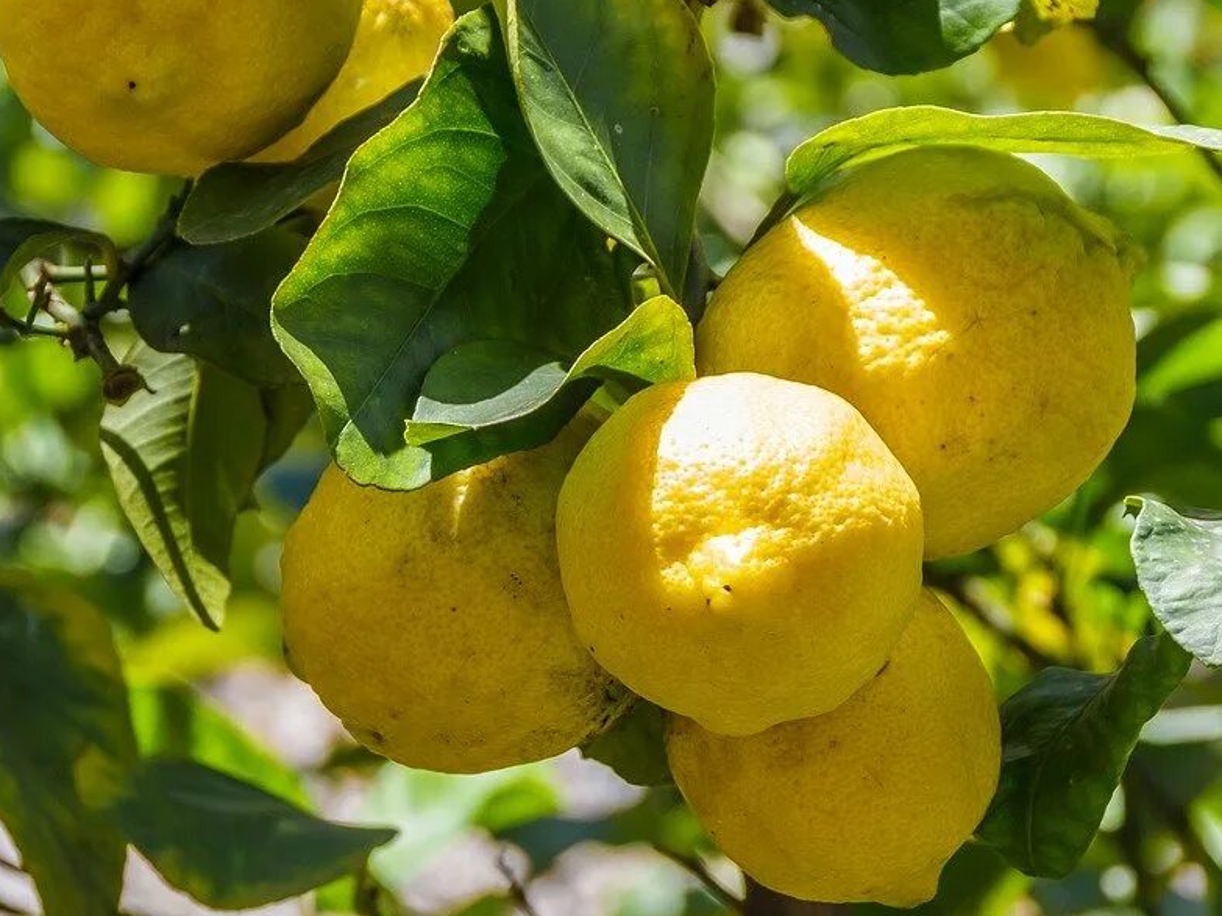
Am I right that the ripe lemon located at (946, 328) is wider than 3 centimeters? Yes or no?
yes
